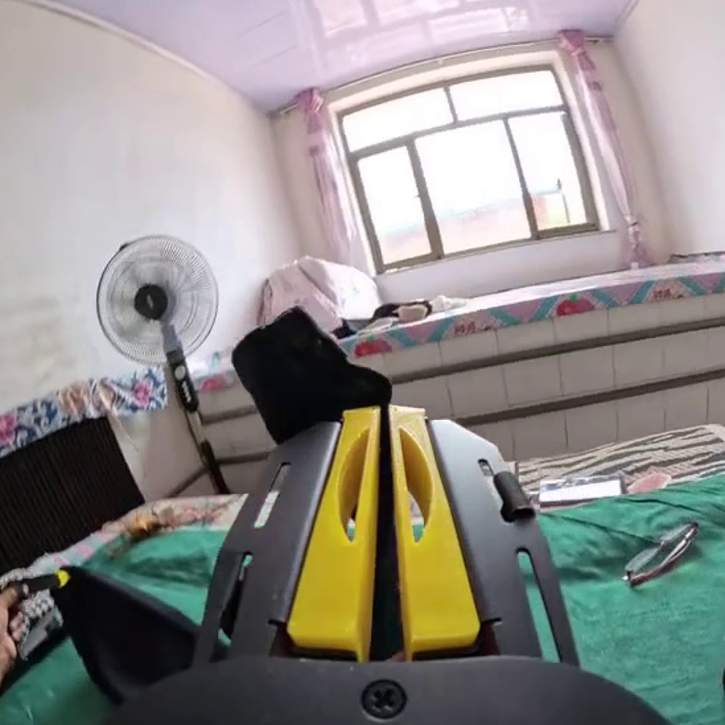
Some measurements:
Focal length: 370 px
Operator: In terms of distance to the camera, which is greater: point <206, 287> or point <314, 152>?
Robot: That would be point <314, 152>.
Operator: What depth would a depth sensor at the camera report for point <126, 402>?
Robot: Close to 145 cm.
Operator: Ranking point <128, 514> and point <292, 185> by distance from the camera, which comes out farther?
Robot: Point <292, 185> is the farther one.
Operator: From the camera, how far is point <284, 149>?
Robot: The depth is 346 cm.
